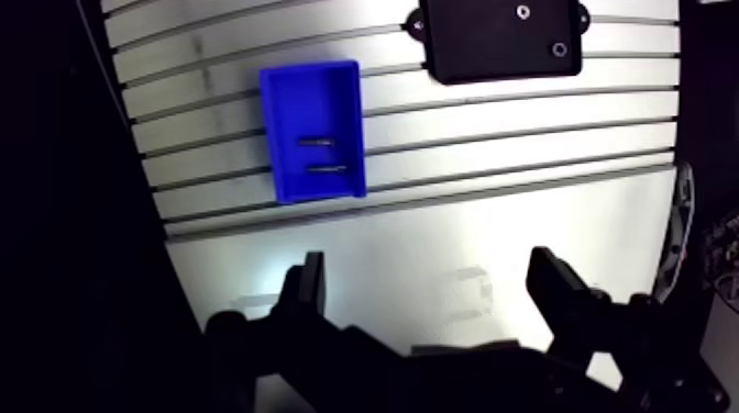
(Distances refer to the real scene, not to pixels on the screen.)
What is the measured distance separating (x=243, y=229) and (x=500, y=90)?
1.258ft

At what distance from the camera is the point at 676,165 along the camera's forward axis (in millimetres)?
534

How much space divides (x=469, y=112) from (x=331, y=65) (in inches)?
7.58

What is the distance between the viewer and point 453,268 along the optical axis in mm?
586

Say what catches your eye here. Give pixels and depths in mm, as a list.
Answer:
- black tray (485, 53): 468 mm
- blue bin (309, 102): 492 mm

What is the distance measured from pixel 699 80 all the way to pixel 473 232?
1641mm

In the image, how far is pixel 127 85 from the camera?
1.578 feet

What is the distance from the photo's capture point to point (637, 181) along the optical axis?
535mm

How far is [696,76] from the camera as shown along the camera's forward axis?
51.12 inches

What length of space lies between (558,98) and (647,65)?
0.16 metres

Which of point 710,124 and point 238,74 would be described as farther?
point 710,124

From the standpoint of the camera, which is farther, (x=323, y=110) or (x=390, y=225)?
(x=390, y=225)

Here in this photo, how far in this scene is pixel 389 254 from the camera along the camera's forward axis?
57.5cm

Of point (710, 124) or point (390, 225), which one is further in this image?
point (710, 124)

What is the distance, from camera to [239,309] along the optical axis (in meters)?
0.61

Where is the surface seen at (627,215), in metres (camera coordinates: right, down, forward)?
(0.428, 0.008, 0.560)

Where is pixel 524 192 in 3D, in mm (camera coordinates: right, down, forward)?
(231, -25, 541)

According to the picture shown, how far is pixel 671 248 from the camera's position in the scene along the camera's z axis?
1.898ft
